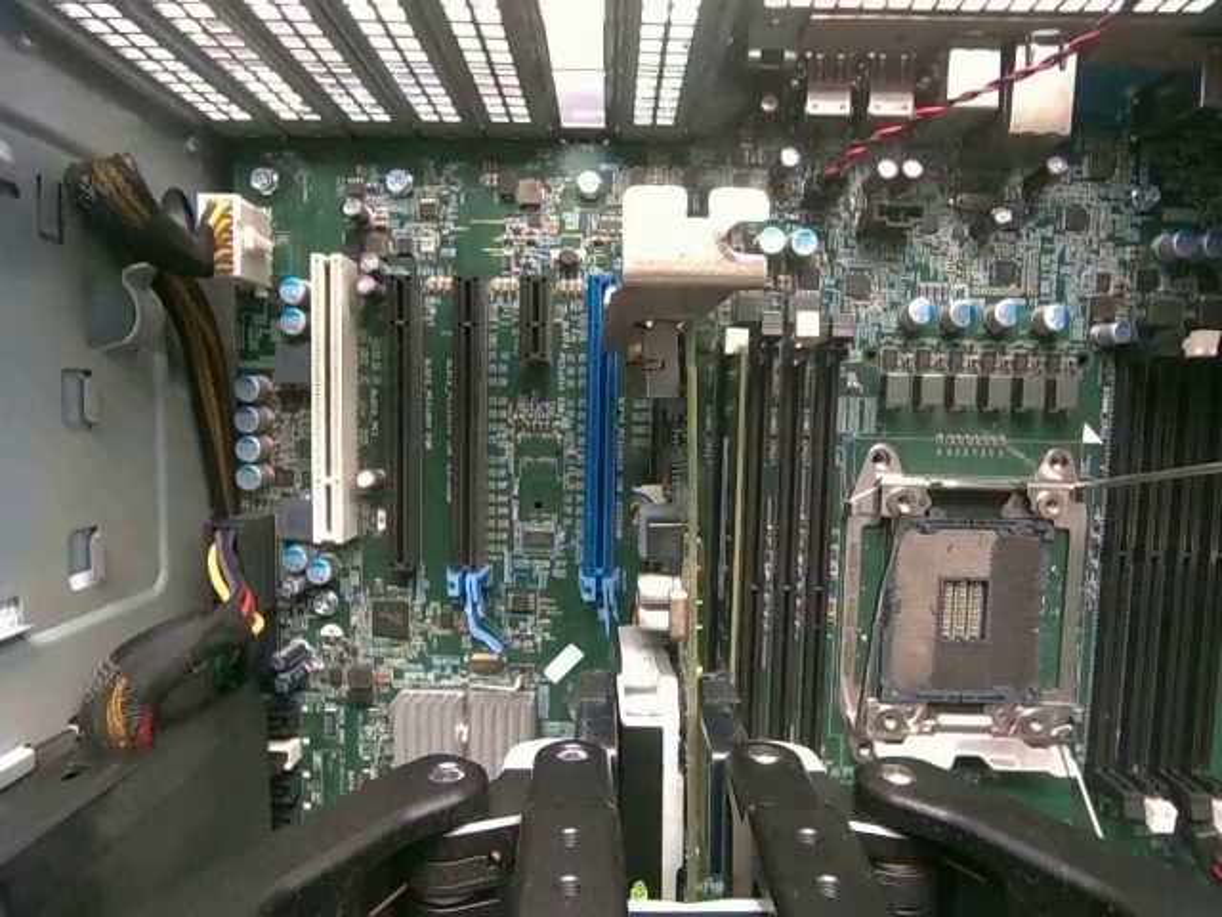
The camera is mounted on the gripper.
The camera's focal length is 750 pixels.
1. Which side of the frame, left or right, holds the open processor socket at column 965, row 600?
right
2. To tow the open processor socket at column 965, row 600 toward the nearer side edge of the picture, do you pull it right?
yes
